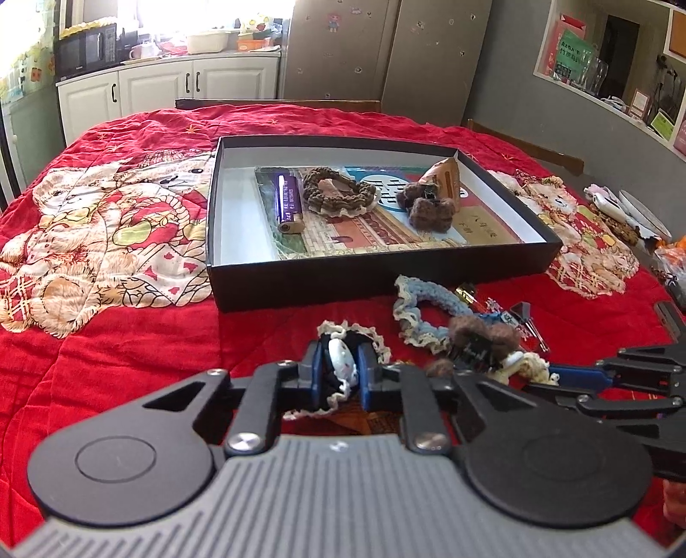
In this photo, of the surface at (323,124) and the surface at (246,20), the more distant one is the surface at (246,20).
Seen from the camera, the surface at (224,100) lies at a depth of 60.0 centimeters.
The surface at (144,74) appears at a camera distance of 121.6 centimeters.
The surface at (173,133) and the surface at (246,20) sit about 161.9 centimeters from each other.
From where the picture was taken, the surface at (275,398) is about 7.9 centimeters away.
